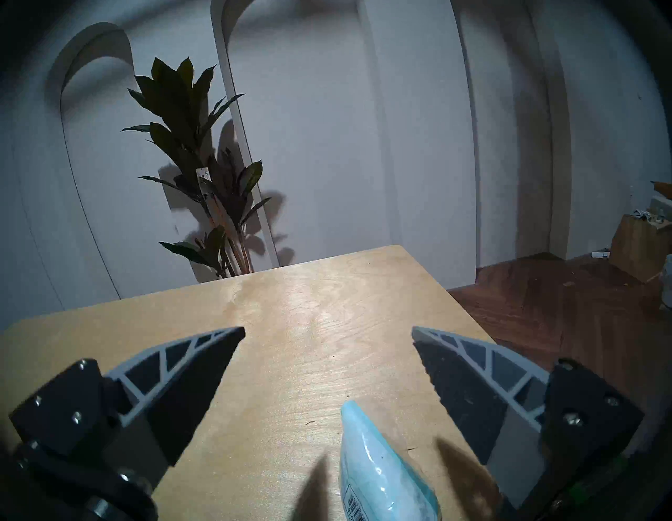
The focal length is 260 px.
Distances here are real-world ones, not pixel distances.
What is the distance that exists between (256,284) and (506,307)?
4.820 feet

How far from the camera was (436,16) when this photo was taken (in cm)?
111.8

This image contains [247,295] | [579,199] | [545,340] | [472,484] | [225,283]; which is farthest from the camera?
[579,199]

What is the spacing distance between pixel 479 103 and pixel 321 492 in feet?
6.541

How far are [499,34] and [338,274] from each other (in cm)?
204.7

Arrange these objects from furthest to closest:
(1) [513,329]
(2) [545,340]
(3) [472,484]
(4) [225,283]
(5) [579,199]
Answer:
(5) [579,199] → (1) [513,329] → (2) [545,340] → (4) [225,283] → (3) [472,484]

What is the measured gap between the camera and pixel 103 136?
137.4 centimetres

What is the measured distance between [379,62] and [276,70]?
585 mm

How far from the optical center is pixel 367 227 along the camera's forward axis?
1.699 m

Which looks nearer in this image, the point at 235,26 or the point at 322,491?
the point at 322,491

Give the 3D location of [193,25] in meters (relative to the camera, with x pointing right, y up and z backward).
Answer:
(-0.715, 1.220, -1.062)

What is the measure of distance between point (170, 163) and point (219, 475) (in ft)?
5.292

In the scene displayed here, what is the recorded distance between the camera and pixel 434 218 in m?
1.509

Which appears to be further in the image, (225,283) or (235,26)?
(235,26)

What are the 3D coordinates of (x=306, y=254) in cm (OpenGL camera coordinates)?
(-16.5, 3.2, -174.8)

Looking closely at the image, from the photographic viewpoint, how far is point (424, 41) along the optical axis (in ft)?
3.837

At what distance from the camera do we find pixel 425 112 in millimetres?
1302

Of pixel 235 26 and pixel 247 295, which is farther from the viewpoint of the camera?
pixel 235 26

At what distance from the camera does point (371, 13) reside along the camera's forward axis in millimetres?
1111

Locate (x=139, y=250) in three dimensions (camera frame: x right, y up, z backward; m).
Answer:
(-1.340, 0.057, -1.661)

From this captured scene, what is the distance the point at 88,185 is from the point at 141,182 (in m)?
0.449

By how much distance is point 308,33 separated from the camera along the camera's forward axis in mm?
1282

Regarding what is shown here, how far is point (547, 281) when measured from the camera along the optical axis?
148.4 centimetres
